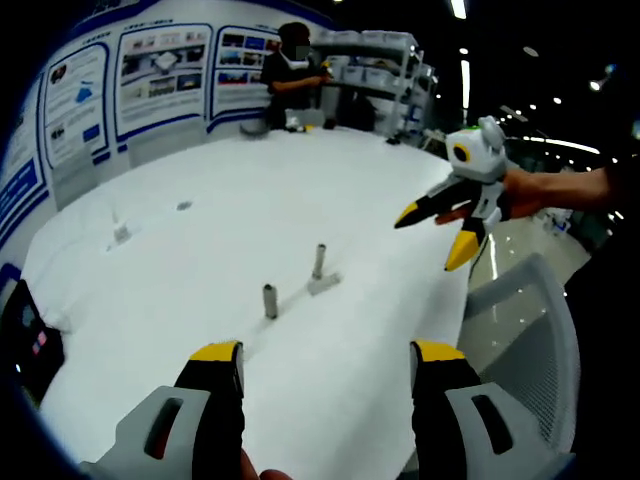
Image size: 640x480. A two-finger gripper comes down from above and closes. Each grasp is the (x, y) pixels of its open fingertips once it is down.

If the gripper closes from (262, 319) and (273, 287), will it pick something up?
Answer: Yes

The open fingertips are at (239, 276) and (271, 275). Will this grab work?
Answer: No

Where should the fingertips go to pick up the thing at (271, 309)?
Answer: [[252, 303], [289, 302]]

